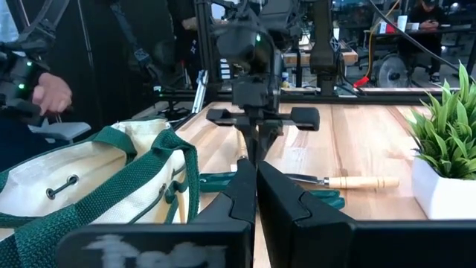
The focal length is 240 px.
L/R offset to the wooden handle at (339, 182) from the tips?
5.5 inches to the right.
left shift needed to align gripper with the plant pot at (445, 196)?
No.
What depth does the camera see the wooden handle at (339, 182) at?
14.0 inches.
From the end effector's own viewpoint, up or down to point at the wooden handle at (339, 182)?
Down.
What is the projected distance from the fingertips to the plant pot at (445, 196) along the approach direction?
5.0 inches.
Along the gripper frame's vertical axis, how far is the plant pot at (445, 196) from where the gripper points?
4.1 inches down.
